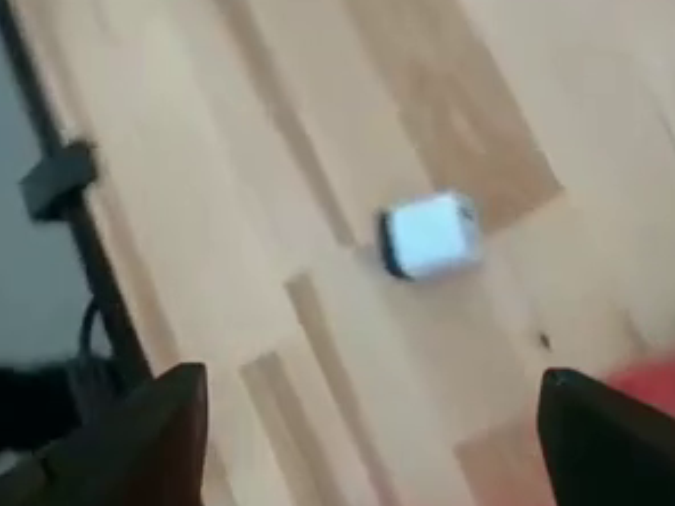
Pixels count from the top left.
Relative to the spot at x=655, y=343, the spot at x=340, y=260 is further back by 6.3 cm.
In this image, the depth of the spot at x=194, y=137 is roughly 38.2 cm.
The z-distance from the camera to the spot at x=616, y=345 is 28.3 cm.
The distance of the spot at x=192, y=343 from the spot at x=562, y=14 is about 23.1 cm.
